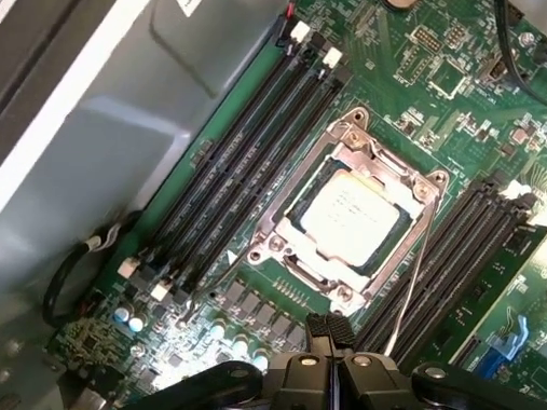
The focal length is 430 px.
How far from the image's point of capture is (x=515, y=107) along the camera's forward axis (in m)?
0.23

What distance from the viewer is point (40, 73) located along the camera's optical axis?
0.266 ft

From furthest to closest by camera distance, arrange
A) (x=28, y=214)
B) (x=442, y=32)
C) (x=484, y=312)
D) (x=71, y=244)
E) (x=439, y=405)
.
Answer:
(x=442, y=32) > (x=484, y=312) > (x=71, y=244) > (x=28, y=214) > (x=439, y=405)

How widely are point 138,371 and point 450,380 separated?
19.8 cm

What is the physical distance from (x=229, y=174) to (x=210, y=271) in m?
0.06

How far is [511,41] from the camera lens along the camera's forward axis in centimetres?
22.5

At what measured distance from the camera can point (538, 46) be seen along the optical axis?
222mm

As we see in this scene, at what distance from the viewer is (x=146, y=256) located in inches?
9.24

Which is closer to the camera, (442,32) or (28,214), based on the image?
(28,214)

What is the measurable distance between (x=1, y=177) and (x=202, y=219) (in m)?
0.15

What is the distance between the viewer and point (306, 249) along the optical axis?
229mm

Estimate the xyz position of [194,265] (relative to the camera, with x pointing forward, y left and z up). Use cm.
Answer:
(23.8, 4.4, -3.4)

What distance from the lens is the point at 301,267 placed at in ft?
0.76

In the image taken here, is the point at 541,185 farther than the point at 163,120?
Yes

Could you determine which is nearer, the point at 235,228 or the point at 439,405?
the point at 439,405

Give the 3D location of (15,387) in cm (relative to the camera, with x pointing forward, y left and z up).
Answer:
(17.8, 10.6, -7.5)

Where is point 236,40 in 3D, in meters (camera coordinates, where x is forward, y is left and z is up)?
(0.185, 0.016, 0.072)

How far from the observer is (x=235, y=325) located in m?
0.24

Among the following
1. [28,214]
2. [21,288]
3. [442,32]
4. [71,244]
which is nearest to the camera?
[28,214]

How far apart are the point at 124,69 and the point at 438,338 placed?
20.2 centimetres

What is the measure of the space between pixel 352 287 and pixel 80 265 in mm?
139

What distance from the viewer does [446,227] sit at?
0.23m

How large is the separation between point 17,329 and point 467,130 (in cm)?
23.9
